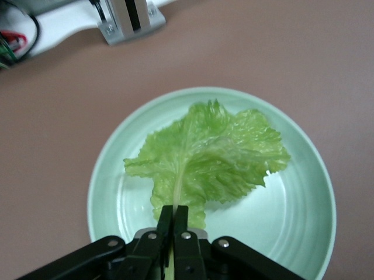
Question: Which is more close to camera, the point at [53, 228] or the lettuce at [206, 160]? Answer in a sentence.
Answer: It looks like the lettuce at [206, 160] is nearer.

Question: Which is more close to camera, the mint plate at [292, 233] or the point at [281, 47]? Answer in a sentence.
Answer: It looks like the mint plate at [292, 233] is nearer.

Question: Which is more close to camera, the point at [36, 250] or the point at [39, 135]? Answer in a sentence.
Answer: It looks like the point at [36, 250] is nearer.

Question: How much distance lies between the mint plate at [292, 233] and the lettuce at [206, 160], point to point? Tell me briefly.
Answer: 9.7 centimetres or so.

Question: I want to know how far the point at [293, 236] is from the camera. Answer in a sentence.
Answer: Its depth is about 18.5 centimetres.

Question: what depth is the point at [65, 246] at
Tell me briefly.
Answer: Estimated at 19.4 centimetres.

